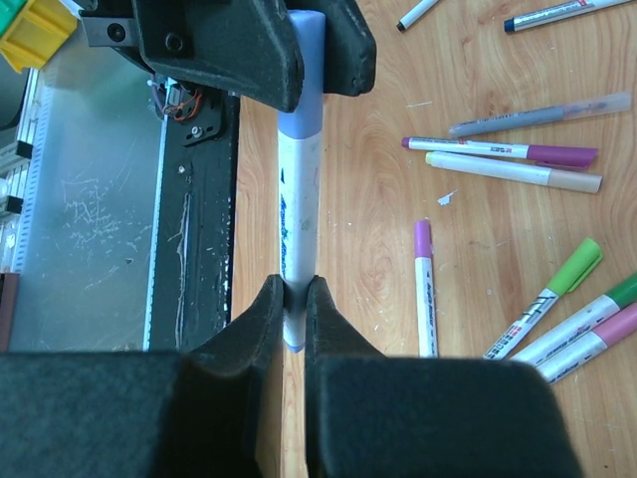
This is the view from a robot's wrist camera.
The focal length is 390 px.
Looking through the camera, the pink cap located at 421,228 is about 12 inches away.
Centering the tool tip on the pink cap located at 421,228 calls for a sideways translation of 4 inches right.
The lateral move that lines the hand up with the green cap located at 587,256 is 7 inches right.
